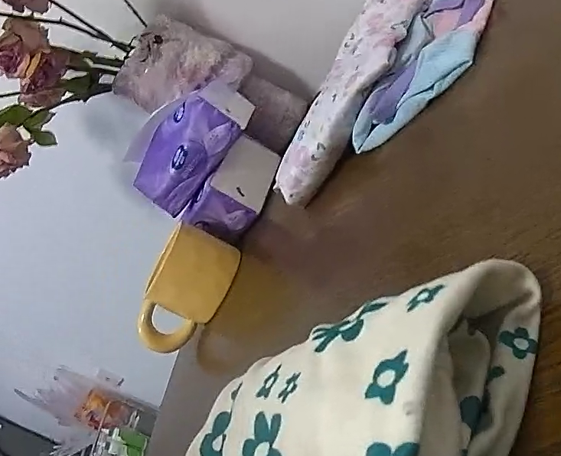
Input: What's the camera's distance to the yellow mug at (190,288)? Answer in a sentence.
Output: From the lens, the yellow mug at (190,288) is about 24.0 inches away.
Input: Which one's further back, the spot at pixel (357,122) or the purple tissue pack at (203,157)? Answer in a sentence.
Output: Between the purple tissue pack at (203,157) and the spot at pixel (357,122), the one that lies farther from the camera is the purple tissue pack at (203,157).
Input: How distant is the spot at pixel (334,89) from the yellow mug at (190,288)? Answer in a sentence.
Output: The yellow mug at (190,288) and the spot at pixel (334,89) are 10.9 inches apart.
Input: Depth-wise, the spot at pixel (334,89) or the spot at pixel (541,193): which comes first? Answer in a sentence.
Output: When the spot at pixel (334,89) and the spot at pixel (541,193) are compared by distance to the camera, the closer is the spot at pixel (541,193).
